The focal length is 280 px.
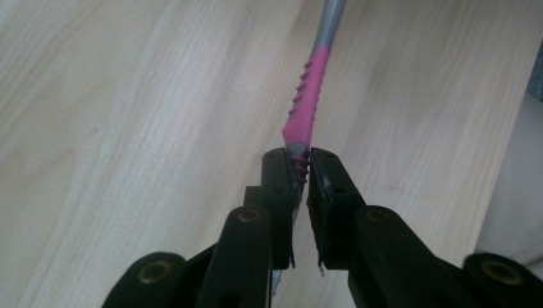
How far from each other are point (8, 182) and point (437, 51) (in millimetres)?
255

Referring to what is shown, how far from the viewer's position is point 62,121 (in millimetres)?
139

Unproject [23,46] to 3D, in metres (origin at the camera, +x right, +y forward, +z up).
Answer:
(-0.123, 0.138, 0.053)

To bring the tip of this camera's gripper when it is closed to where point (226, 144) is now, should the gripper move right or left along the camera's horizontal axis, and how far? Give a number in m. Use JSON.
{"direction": "left", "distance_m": 0.035}

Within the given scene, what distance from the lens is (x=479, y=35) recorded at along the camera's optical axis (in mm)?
190

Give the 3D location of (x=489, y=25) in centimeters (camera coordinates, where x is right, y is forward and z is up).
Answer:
(15.2, 19.2, 9.0)

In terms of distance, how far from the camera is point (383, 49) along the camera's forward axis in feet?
0.573

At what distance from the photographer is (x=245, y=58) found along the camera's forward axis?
158 millimetres

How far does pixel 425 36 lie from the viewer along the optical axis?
0.181 m

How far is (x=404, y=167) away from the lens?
0.566ft

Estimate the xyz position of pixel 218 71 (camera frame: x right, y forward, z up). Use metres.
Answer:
(-0.030, 0.155, 0.046)

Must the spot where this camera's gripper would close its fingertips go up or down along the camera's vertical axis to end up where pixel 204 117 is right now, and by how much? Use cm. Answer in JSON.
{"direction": "up", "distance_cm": 2.8}

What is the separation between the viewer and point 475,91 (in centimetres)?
18.6

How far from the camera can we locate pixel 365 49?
0.565 feet

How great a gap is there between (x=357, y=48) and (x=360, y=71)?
0.015 meters

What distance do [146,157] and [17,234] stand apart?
0.227 ft

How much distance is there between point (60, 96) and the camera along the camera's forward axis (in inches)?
5.49

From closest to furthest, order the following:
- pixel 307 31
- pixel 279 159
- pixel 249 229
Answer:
pixel 249 229 → pixel 279 159 → pixel 307 31

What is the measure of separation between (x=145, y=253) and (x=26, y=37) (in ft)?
0.405

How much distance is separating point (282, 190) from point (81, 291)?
5.01 inches

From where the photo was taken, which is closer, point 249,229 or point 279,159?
point 249,229

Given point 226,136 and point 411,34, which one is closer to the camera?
point 226,136

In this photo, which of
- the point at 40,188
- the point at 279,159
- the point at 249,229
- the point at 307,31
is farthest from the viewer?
the point at 307,31

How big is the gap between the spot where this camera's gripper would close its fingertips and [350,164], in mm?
64

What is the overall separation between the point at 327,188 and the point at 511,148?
204 millimetres

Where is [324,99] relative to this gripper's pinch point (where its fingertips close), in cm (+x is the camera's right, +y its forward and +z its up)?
(2.2, 5.2, 4.0)
